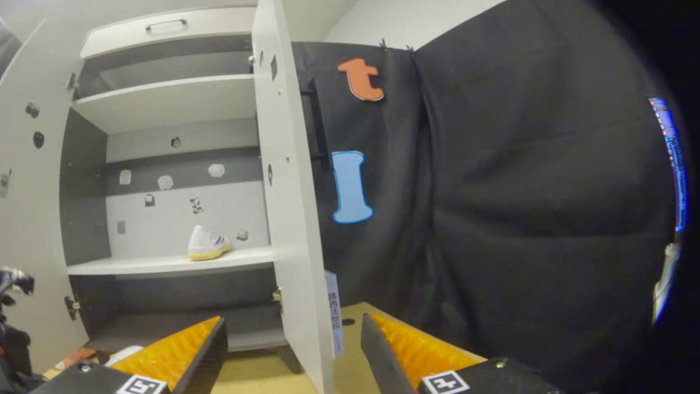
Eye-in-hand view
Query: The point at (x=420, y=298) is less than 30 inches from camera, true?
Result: No.
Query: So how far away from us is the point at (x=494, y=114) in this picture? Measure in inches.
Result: 34.9 inches.
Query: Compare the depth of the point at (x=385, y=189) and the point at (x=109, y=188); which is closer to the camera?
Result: The point at (x=109, y=188), it seems.
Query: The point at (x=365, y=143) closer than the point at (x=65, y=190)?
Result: No.
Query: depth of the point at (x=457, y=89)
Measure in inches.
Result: Roughly 40.6 inches.
